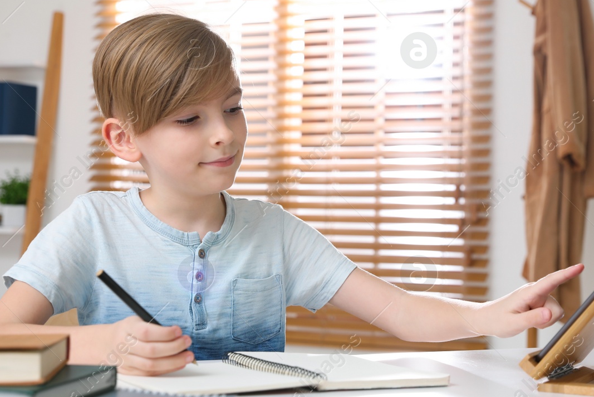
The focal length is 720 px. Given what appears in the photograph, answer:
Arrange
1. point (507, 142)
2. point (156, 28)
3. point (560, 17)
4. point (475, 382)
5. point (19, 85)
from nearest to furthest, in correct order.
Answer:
point (475, 382)
point (156, 28)
point (560, 17)
point (507, 142)
point (19, 85)

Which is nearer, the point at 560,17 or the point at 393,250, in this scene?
the point at 560,17

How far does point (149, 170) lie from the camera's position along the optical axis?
44.9 inches

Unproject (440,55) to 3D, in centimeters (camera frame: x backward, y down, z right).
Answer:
(-254, -51, 52)

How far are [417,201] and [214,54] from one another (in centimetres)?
164

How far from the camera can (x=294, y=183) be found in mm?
2731

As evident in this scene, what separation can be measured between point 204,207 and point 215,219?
0.03m

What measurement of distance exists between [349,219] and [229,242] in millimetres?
1535

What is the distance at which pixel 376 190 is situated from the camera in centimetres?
261

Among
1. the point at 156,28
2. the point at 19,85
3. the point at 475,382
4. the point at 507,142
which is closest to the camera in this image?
the point at 475,382

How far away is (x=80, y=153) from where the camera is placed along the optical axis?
120 inches

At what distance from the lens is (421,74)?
101 inches

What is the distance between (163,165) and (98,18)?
2.21m

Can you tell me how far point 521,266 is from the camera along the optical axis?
2423 millimetres

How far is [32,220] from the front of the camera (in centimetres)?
299

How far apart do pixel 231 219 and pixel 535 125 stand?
121 centimetres

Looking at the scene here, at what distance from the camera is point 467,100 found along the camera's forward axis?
8.22ft

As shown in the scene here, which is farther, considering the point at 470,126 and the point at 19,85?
the point at 19,85

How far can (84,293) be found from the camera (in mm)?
1081

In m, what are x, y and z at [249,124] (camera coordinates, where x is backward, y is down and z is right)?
(-2.82, -0.29, -0.19)

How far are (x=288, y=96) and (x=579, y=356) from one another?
6.71 feet

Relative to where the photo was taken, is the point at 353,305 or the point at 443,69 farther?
the point at 443,69

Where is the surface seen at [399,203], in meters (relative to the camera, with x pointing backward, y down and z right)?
(-2.57, 0.02, 0.37)
